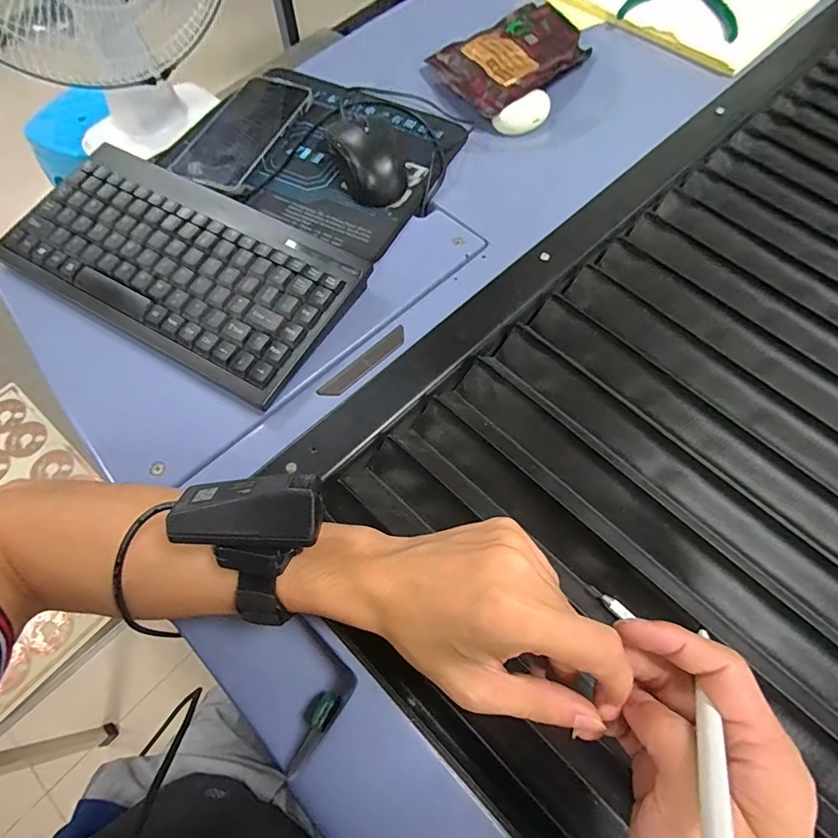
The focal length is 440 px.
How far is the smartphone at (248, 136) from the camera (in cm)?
43.4
